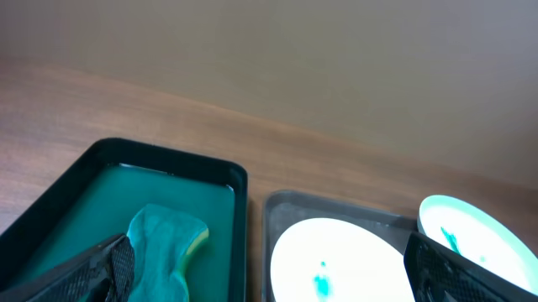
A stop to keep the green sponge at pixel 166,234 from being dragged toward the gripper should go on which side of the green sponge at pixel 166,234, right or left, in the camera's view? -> right
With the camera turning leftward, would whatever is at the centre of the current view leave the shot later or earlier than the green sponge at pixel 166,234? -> earlier
